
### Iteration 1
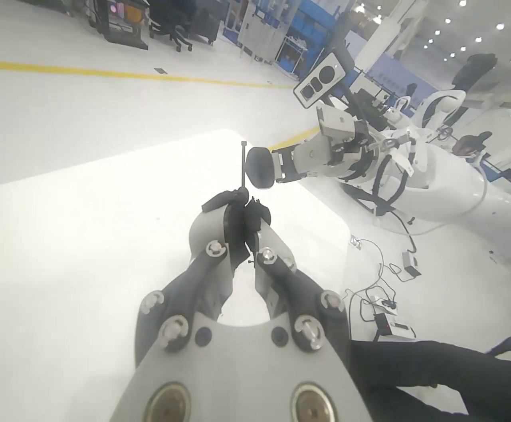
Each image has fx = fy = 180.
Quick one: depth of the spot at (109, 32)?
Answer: 1.99 m

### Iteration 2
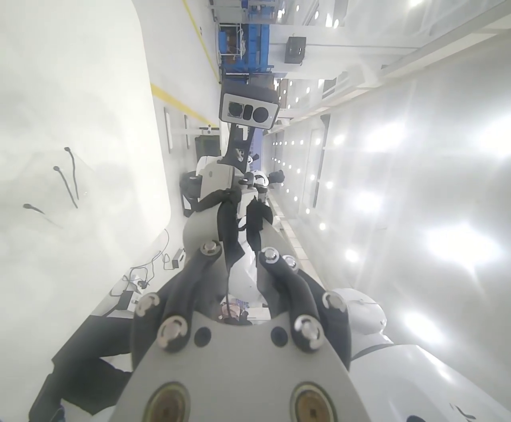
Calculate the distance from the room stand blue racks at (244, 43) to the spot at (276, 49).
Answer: 0.97 m
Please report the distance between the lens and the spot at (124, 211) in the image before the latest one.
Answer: 0.34 m
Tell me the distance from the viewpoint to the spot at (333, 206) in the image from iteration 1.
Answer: 2.06 m
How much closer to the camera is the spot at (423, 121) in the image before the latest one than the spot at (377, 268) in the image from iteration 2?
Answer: 2.45 m
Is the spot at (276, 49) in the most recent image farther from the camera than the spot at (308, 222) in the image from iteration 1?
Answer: Yes
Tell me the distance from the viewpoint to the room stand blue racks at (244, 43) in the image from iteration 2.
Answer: 5.09 m
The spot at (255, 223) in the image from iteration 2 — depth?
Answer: 0.12 m
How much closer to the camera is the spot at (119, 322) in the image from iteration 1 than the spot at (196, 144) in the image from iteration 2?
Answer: 2.81 m
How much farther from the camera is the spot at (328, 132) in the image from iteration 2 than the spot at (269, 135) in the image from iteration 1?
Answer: 3.69 m
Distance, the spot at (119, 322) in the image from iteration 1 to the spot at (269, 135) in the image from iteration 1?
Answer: 2.55 m
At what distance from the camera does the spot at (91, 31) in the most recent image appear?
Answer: 0.32 m
